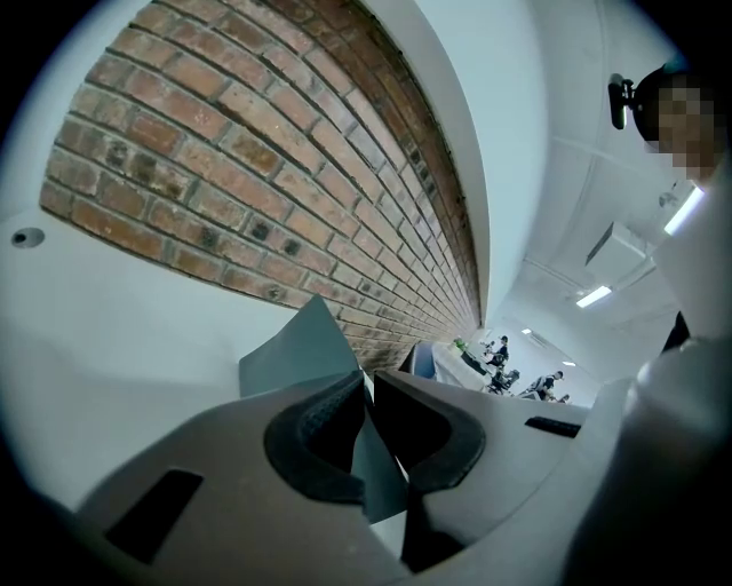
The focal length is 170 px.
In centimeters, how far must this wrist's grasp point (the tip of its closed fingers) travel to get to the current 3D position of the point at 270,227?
34.5

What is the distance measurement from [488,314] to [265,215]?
11.252 feet

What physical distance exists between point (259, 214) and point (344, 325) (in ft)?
1.496

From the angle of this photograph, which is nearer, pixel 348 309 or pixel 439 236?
pixel 348 309

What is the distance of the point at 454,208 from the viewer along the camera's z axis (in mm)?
679

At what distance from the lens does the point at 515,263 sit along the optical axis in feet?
6.445

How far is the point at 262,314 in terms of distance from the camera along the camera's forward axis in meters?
0.344

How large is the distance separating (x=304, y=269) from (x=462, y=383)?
5.496ft

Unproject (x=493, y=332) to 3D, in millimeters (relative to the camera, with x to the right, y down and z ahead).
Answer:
(3530, 1243, 4156)

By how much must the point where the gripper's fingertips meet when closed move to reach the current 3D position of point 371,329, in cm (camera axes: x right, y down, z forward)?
(0.8, 12.7, 64.3)

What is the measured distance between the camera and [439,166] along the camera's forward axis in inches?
19.79

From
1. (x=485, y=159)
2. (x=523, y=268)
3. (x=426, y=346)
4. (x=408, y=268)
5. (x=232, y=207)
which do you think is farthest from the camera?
(x=523, y=268)

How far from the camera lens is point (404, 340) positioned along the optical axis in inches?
42.08

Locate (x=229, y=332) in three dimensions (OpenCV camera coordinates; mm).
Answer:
(-227, 73, 236)

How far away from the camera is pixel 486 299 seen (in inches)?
67.43

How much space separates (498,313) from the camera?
4.046 meters

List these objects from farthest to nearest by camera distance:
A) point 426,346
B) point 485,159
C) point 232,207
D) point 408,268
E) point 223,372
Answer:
point 426,346 > point 408,268 > point 485,159 > point 232,207 > point 223,372

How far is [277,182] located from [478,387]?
73.69 inches

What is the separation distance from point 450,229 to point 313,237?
25.25 inches

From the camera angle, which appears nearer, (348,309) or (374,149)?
(374,149)

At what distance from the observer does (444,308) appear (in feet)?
4.107

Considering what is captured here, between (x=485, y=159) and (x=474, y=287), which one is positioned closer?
(x=485, y=159)

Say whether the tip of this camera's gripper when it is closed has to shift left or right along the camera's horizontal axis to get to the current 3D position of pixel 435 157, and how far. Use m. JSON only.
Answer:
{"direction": "right", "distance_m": 0.215}

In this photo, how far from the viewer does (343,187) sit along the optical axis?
367mm

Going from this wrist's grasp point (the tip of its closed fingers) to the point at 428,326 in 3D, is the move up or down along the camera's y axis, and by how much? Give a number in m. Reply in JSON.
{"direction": "down", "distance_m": 0.234}

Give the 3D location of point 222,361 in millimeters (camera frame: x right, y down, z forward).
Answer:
(-197, 99, 185)

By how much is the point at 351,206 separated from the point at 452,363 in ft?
5.473
